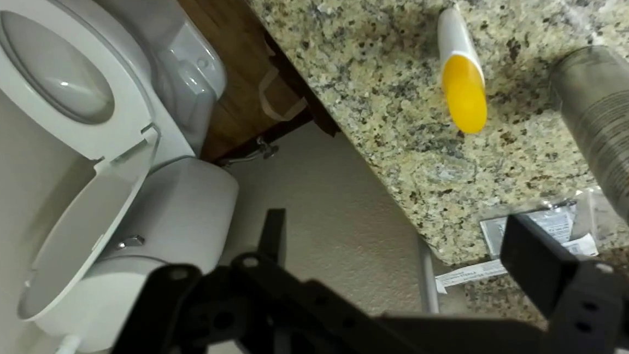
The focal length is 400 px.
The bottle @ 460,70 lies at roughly 0.218 meters from the camera.
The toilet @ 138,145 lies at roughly 1.089 meters from the camera.
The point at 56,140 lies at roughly 1.212 meters from the camera.
